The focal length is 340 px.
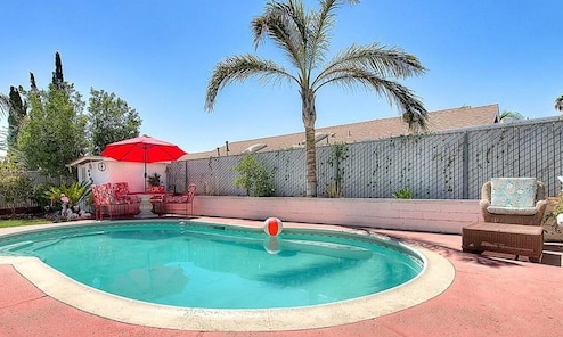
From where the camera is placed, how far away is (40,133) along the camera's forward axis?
15.3 meters

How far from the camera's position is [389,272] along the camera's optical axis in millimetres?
6261

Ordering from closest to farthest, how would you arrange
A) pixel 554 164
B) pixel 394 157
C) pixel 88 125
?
pixel 554 164
pixel 394 157
pixel 88 125

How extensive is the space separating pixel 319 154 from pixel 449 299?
8.27m

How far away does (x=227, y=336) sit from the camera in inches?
116

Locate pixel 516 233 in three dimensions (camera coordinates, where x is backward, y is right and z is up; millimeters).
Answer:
(-5727, 3756, -1034)

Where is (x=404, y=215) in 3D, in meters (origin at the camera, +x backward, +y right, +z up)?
(-9.52, 3.32, -1.27)

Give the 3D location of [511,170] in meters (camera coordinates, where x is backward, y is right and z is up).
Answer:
(-8.63, 5.58, -0.02)

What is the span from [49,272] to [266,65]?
7.90 meters

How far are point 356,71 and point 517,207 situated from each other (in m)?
5.33

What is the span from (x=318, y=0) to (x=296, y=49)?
1547mm

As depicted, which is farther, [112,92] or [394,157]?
[112,92]

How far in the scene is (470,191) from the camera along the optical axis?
30.0 feet

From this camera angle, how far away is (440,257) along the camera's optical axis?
588cm

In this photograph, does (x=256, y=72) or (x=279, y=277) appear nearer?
(x=279, y=277)

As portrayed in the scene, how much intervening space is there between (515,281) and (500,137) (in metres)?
5.32

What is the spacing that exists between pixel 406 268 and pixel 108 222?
32.9 feet

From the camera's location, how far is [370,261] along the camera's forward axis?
709 cm

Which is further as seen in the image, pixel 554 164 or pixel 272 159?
pixel 272 159

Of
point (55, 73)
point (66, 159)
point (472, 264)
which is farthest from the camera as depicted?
point (55, 73)

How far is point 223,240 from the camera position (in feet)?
31.8

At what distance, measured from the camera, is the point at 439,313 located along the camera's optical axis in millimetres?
3536

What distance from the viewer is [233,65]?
1028 centimetres
